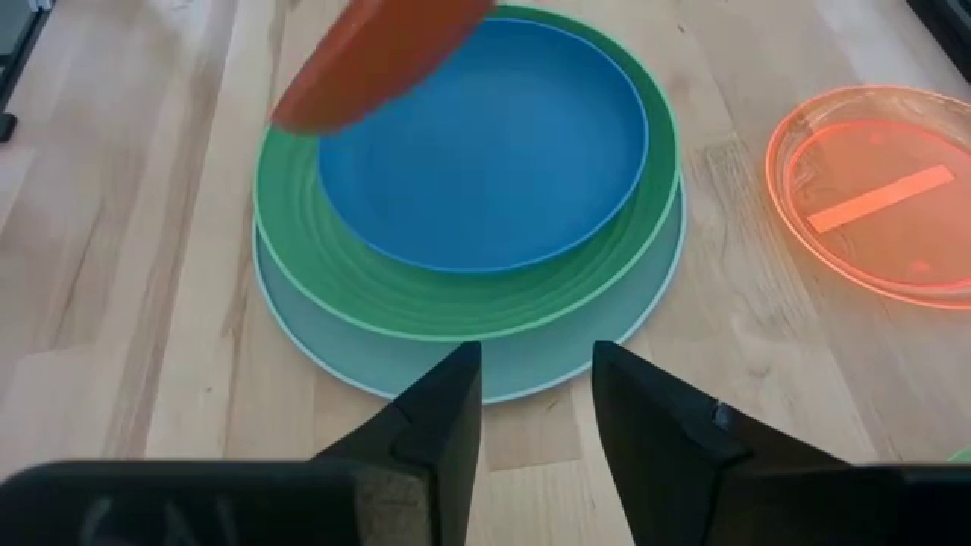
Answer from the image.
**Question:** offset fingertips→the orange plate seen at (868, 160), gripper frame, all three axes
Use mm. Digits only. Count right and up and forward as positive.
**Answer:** [+229, +17, +217]

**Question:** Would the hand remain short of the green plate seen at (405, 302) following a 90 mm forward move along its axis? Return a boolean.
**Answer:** True

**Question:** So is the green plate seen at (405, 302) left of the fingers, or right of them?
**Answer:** left

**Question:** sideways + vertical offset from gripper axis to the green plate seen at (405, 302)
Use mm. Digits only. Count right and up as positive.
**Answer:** [-57, -54]

